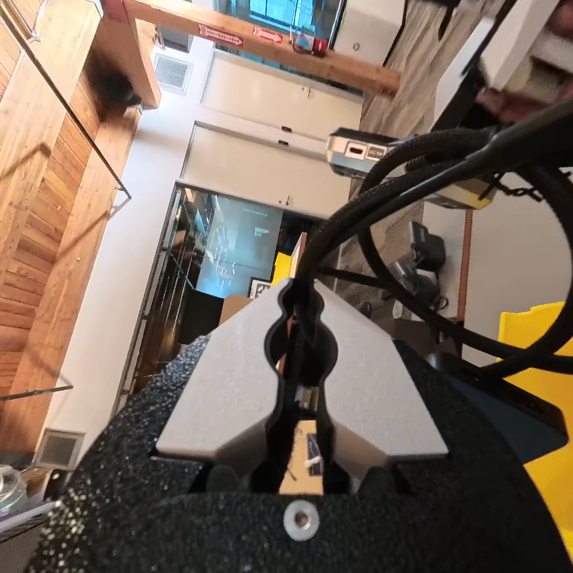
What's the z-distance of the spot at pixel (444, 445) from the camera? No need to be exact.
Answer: 0.06 m
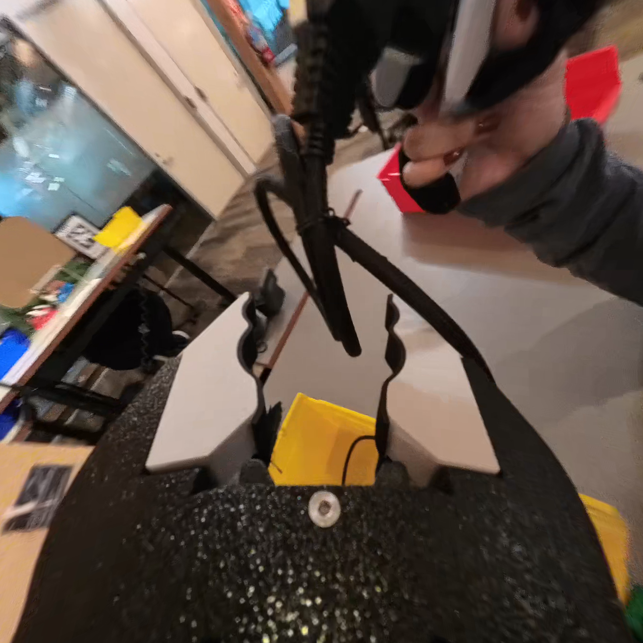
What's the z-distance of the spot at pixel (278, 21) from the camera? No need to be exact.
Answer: 3.93 m
